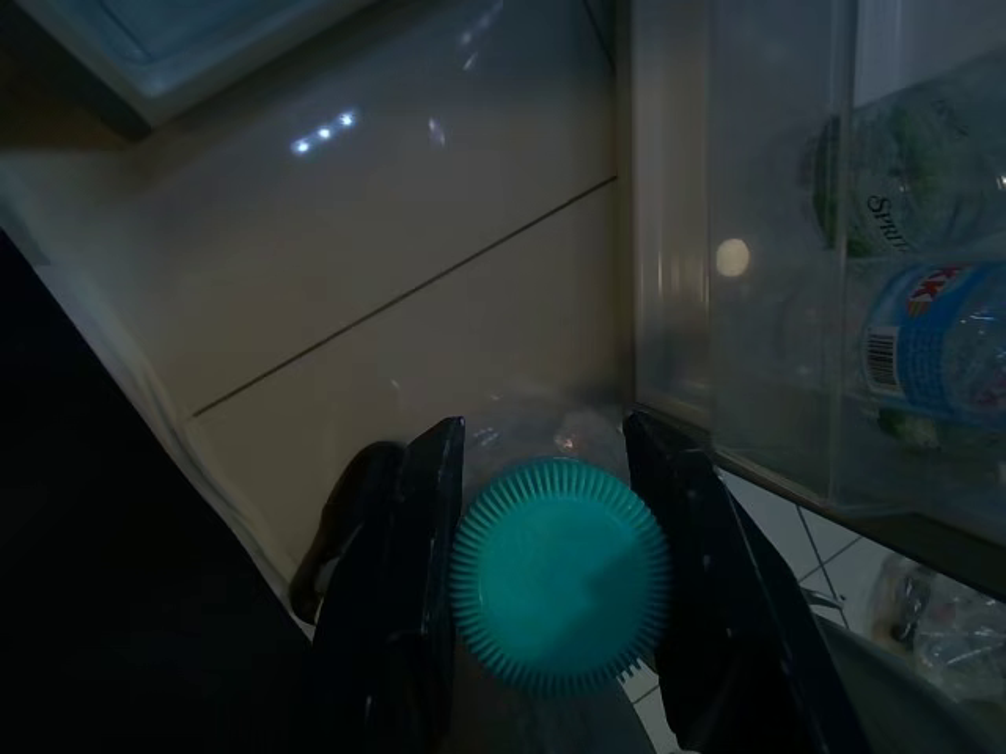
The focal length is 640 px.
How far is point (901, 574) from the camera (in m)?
0.881
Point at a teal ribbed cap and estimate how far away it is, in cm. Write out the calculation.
Pixel: (558, 575)
Edges: (552, 690), (569, 458)
Size in the image = √((569 − 552)² + (690 − 458)²) = 233 px
Actual size ≈ 2.9 cm
Depth = focal length × actual size / size in the image = 640 × 2.9 / 233 = 8.0 cm
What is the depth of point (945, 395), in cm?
24.5
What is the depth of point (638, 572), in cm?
7.9
